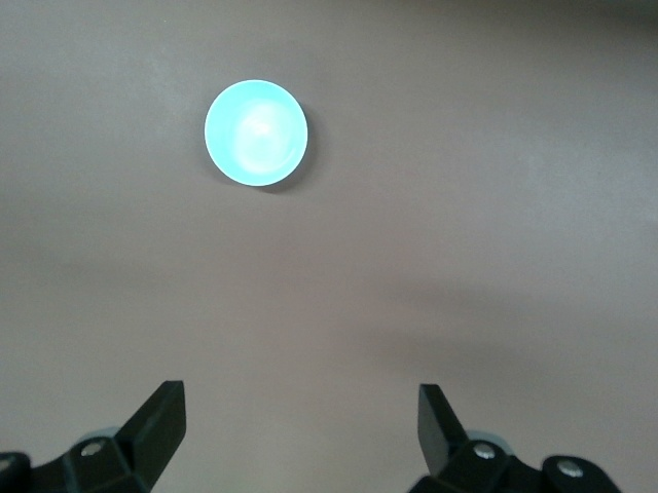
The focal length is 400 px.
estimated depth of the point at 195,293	54 cm
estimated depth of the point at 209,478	59 cm
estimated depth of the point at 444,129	50 cm
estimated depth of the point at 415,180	51 cm
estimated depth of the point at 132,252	53 cm
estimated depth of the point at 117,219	52 cm
